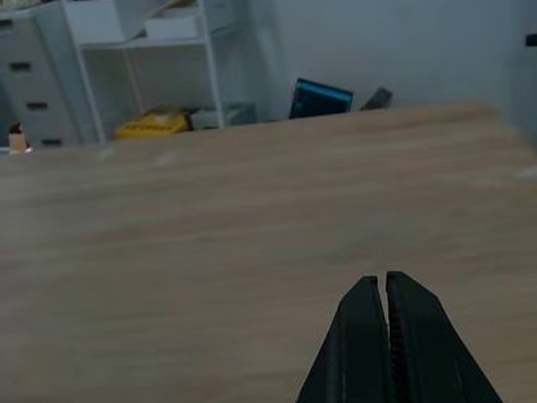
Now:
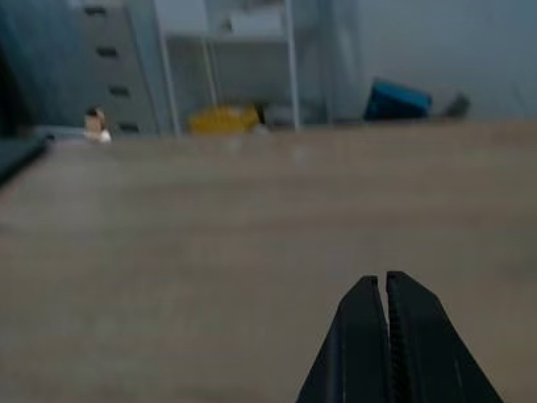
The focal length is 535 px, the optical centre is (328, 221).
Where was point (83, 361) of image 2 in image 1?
out of view
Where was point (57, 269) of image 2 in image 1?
out of view
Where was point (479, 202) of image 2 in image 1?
[330, 193]
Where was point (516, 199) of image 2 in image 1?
[364, 188]
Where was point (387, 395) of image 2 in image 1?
on the gripper
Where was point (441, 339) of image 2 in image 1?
on the gripper
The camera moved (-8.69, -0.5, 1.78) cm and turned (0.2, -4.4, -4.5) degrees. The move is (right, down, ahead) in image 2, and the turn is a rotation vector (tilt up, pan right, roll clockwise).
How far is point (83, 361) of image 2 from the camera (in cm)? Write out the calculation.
Match in image 1: out of view, so can't triangulate
Estimated depth: about 31.1 cm
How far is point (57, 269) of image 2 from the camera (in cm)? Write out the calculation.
Match in image 1: out of view, so can't triangulate
Estimated depth: about 40.2 cm
